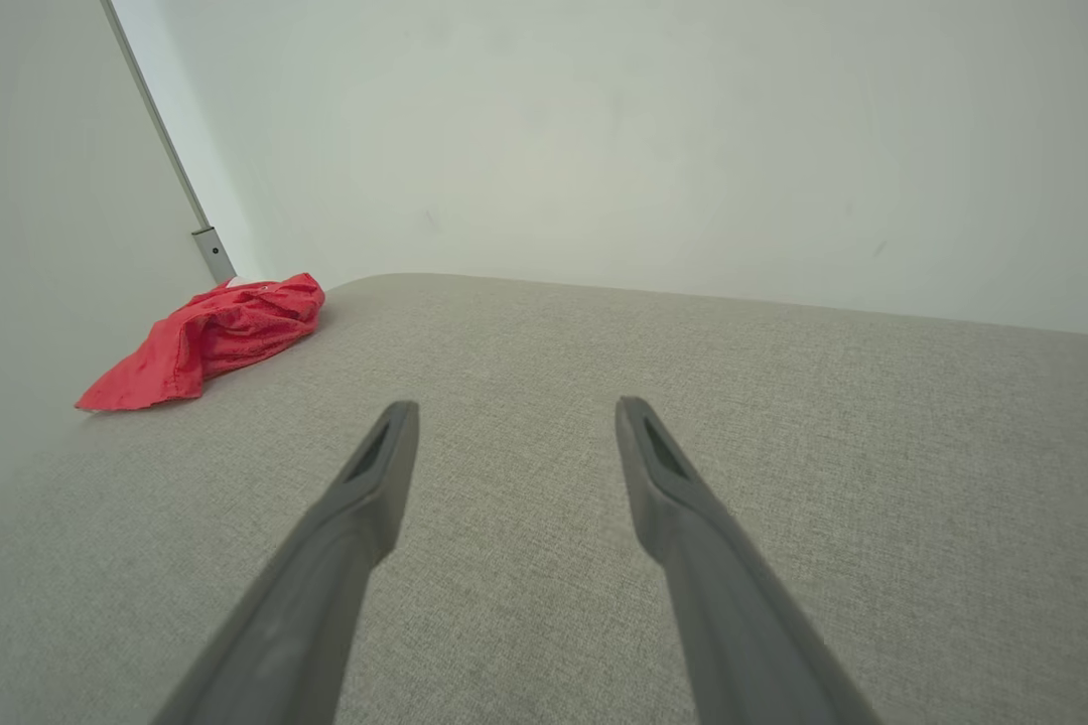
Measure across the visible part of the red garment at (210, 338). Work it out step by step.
True span ≈ 23.1 cm
Edges: (81, 409), (316, 282)
Span in the image = √((316 - 81)² + (409 - 282)²) = 267 px
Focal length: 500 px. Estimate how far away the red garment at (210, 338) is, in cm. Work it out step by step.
Distance = focal length · true span / span in the image = 500 · 23.1 / 267 = 43.3 cm
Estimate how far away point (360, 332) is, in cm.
43.9
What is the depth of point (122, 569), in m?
0.259
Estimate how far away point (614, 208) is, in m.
0.590
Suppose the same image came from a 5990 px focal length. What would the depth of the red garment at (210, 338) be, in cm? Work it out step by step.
Distance = focal length · true span / span in the image = 5990 · 23.1 / 267 = 518.2 cm
